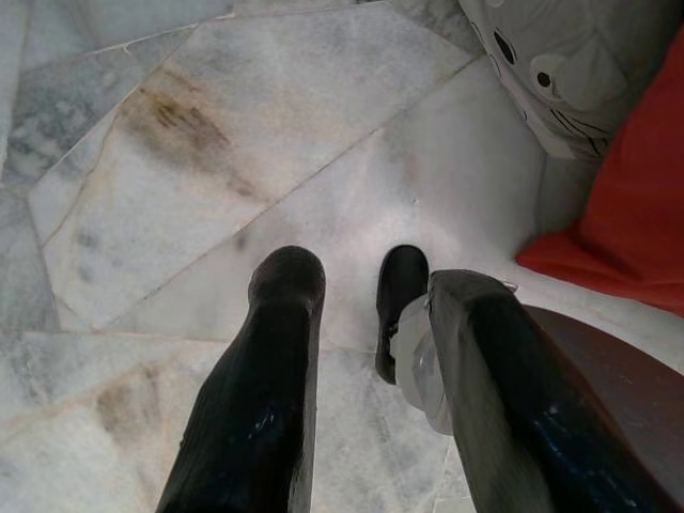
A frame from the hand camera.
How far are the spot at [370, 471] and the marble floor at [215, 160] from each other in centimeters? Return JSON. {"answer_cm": 50}
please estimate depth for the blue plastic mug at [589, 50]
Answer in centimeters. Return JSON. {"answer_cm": null}
